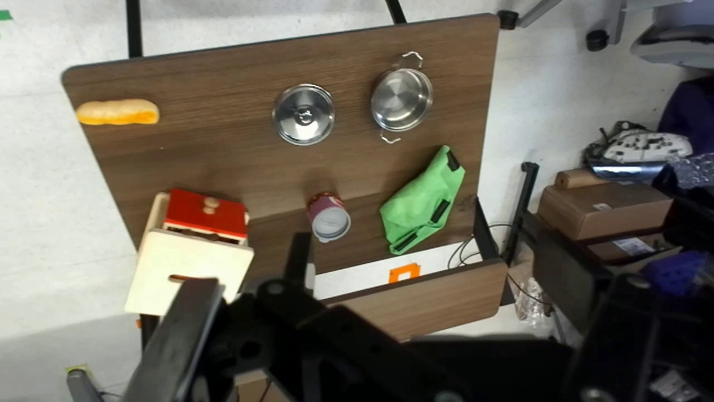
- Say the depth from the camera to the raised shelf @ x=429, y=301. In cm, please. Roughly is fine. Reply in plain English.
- Seen from the camera, the raised shelf @ x=429, y=301 lies at a depth of 90cm.
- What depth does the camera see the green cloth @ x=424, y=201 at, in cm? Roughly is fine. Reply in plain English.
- Seen from the camera, the green cloth @ x=424, y=201 lies at a depth of 76cm.
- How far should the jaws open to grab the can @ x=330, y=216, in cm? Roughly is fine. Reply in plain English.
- A gripper closing on the can @ x=330, y=216 needs an opening of about 6cm.
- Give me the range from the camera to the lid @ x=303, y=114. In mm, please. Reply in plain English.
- The distance from the camera to the lid @ x=303, y=114 is 637mm.
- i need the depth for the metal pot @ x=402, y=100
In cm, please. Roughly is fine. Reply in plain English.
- From where the picture was taken, the metal pot @ x=402, y=100 is about 66cm away.
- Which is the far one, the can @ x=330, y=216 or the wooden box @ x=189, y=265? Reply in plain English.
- Of the can @ x=330, y=216 and the wooden box @ x=189, y=265, the more distant from the viewpoint is the can.
